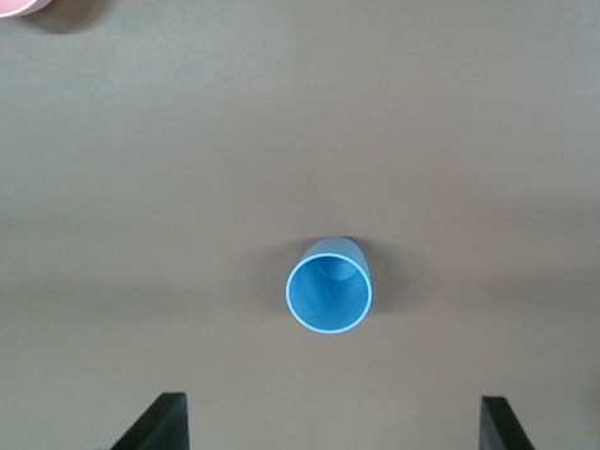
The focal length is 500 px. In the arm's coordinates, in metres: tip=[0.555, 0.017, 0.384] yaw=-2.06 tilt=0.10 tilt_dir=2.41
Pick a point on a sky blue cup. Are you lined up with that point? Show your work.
Sky blue cup: pixel (330, 294)
Where the gripper would land: (366, 205)
Gap right in the picture ≈ -0.038 m
Gap up in the picture ≈ -0.088 m
Picture right, in the arm's axes = (cos(yaw), sin(yaw)) = (cos(-2.06), sin(-2.06)) = (-0.470, -0.883)
Picture up, in the arm's axes = (-sin(yaw), cos(yaw)) = (0.883, -0.470)
Move = gap right × picture right + gap up × picture up = -0.038 × (-0.470, -0.883) + (-0.088) × (0.883, -0.470) = (-0.060, 0.075) m
New position = tip + move = (0.555, 0.017) + (-0.060, 0.075) = (0.495, 0.092) m
Length of the move = √((-0.060)² + 0.075²) = 0.096 m
Lined up (within 0.02 m)? 0.096 ≥ 0.02, so no
